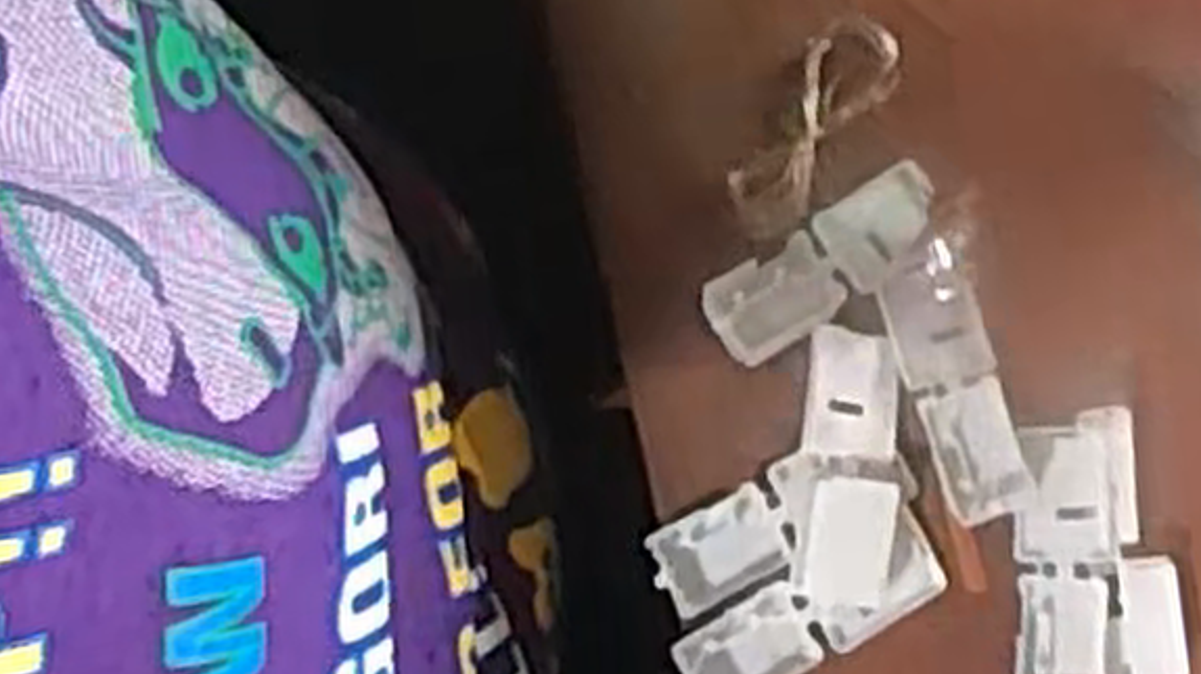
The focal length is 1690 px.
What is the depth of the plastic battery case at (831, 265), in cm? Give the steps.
Edges: (711, 333), (934, 189)
Real size ≈ 5.6 cm
Apparent size = sqrt((934 - 711)^2 + (333 - 189)^2) = 265 px
Distance from the camera = focal length * real size / apparent size = 1690 * 5.6 / 265 = 35.7 cm
